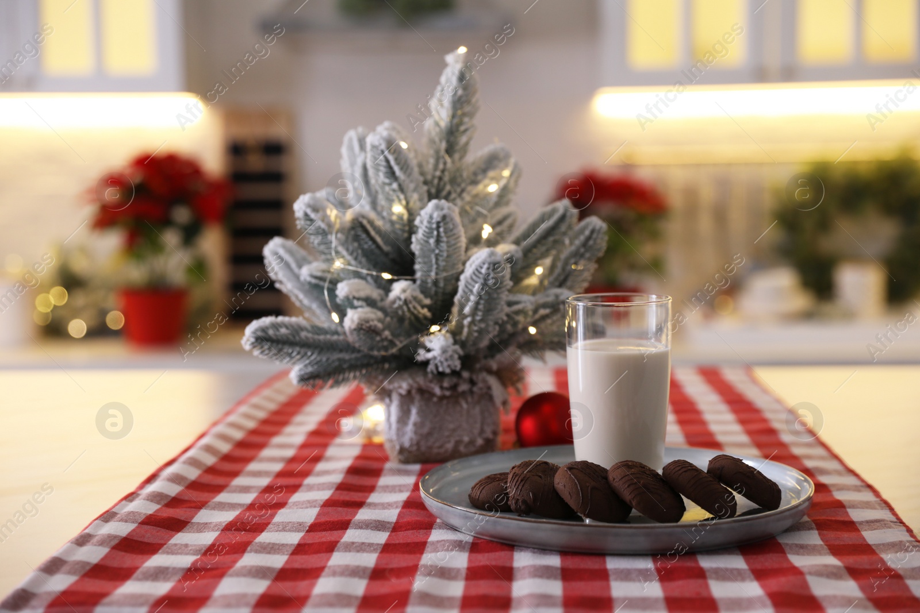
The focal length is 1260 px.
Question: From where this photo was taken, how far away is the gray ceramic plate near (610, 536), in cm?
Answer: about 81.4cm

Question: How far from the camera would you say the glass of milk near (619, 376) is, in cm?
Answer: about 95.0cm

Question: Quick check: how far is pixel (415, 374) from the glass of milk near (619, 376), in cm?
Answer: about 17.2cm

